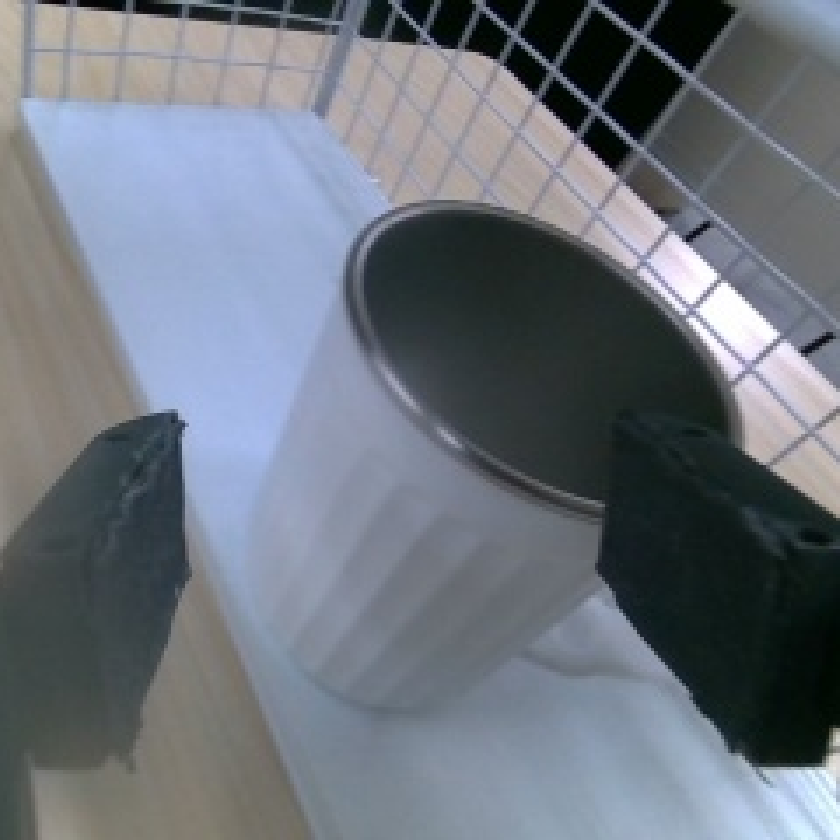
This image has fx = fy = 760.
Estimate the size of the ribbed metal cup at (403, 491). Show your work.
True size ~ 12.0 cm
Edges: (285, 619), (616, 263)
Apparent size = sqrt((616 - 285)**2 + (619 - 263)**2) = 486 px
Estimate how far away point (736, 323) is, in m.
0.417
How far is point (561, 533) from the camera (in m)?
0.135
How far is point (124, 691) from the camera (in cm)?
7.5
